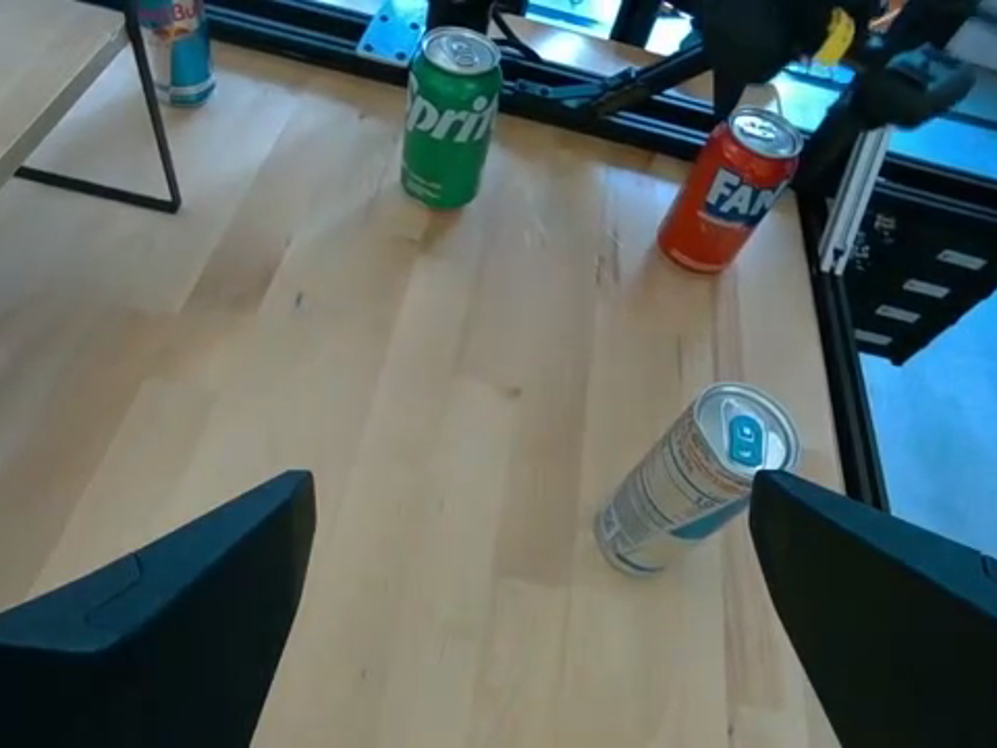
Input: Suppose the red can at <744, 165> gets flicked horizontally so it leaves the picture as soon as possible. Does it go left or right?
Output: Right
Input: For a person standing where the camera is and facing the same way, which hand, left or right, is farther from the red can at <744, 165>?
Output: Left
